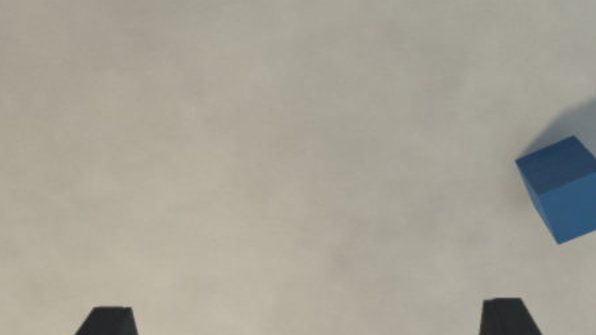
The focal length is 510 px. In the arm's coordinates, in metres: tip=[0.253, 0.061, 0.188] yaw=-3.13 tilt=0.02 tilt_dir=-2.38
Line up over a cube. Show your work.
Cube: pixel (570, 190)
Where the gripper would land: (319, 134)
Offset right in the picture ≈ 0.115 m
Offset up in the picture ≈ -0.015 m
Picture right, in the arm's axes = (cos(yaw), sin(yaw)) = (cos(-3.13), sin(-3.13)) = (-1.000, -0.012)
Picture up, in the arm's axes = (-sin(yaw), cos(yaw)) = (0.012, -1.000)
Move = offset right × picture right + offset up × picture up = 0.115 × (-1.000, -0.012) + (-0.015) × (0.012, -1.000) = (-0.115, 0.014) m
New position = tip + move = (0.253, 0.061) + (-0.115, 0.014) = (0.138, 0.075) m
Distance to move = √((-0.115)² + 0.014²) = 0.116 m
Lined up before the move (within 0.02 m)? 0.116 ≥ 0.02, so no
